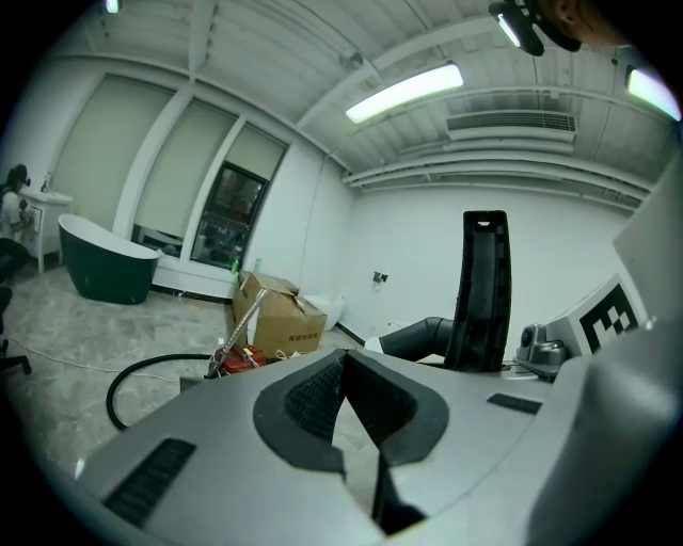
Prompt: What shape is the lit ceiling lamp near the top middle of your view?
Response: a long rectangle

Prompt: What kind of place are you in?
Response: an indoor room with white walls

Prompt: How far away does the point at (426,192) sit from the point where this was shot? Use meters. Number only.
Response: 2.01

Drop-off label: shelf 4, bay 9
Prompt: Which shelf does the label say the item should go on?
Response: shelf 4

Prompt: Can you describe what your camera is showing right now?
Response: Beyond my gripper's dark fingertips is a white-walled room with a green and white bathtub, a cardboard box, a black hose, tall windows with blinds, and a person at the left.

